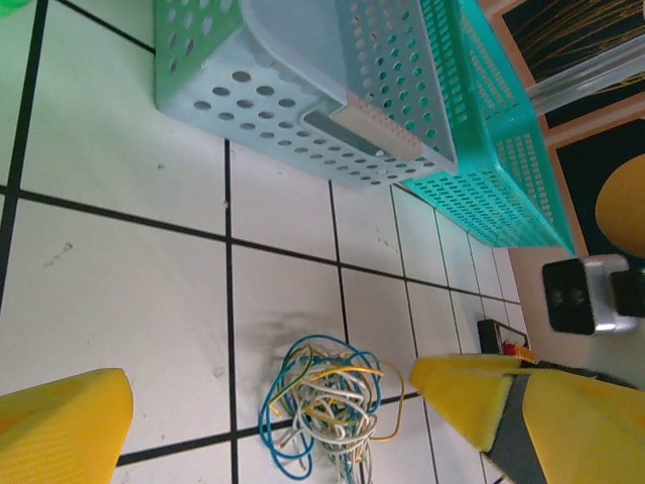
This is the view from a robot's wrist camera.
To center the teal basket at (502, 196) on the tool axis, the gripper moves 17.9 cm right and 6.1 cm down.
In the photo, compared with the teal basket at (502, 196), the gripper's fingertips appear lower.
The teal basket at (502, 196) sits 36.4 cm from the gripper's fingertips.
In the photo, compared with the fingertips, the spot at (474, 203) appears higher.
